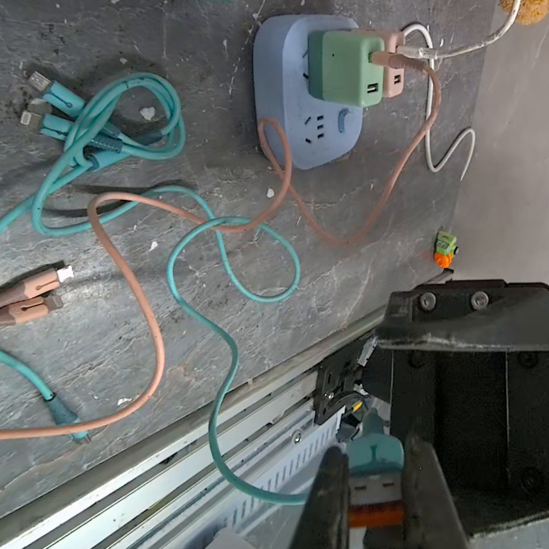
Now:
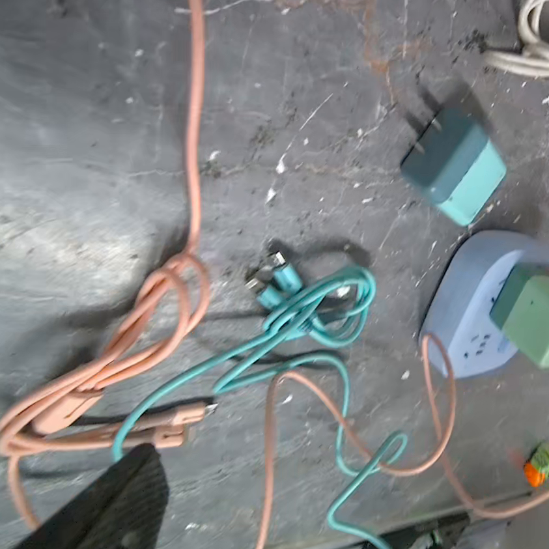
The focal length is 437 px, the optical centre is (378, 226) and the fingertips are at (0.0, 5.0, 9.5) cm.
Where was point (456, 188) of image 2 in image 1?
out of view
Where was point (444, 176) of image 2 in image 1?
out of view
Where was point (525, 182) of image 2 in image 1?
out of view
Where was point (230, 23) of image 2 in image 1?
out of view
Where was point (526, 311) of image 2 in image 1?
[333, 66]
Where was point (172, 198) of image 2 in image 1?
out of view
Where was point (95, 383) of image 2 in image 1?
out of view
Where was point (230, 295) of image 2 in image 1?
[10, 141]
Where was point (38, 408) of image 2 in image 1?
out of view
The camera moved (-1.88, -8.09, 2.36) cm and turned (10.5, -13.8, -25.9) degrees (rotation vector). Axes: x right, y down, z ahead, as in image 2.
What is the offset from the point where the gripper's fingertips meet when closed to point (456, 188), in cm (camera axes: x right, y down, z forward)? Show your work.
Match in image 1: out of view, so can't triangulate
Estimated depth ≈ 21.4 cm
Right of the camera = (x − centre x) × depth / focal length = (456 − 378) × 21.4 / 437 = 3.8 cm
Down from the camera = (y − centre y) × depth / focal length = (188 − 226) × 21.4 / 437 = -1.9 cm
Offset = (right, down, depth) − fingertips = (3.8, -1.9, 21.4) − (0.0, 5.0, 9.5) = (3.8, -6.9, 11.9) cm
Is that point where the fingertips would close? no
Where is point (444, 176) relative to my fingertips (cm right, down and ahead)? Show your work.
Match in image 1: out of view, so can't triangulate
Estimated depth ≈ 20.7 cm
Right of the camera ≈ 3.1 cm
Down from the camera ≈ -2.2 cm
Offset = (right, down, depth) − fingertips = (3.1, -2.2, 20.7) − (0.0, 5.0, 9.5) = (3.1, -7.2, 11.2) cm
Is that point where the fingertips would close? no
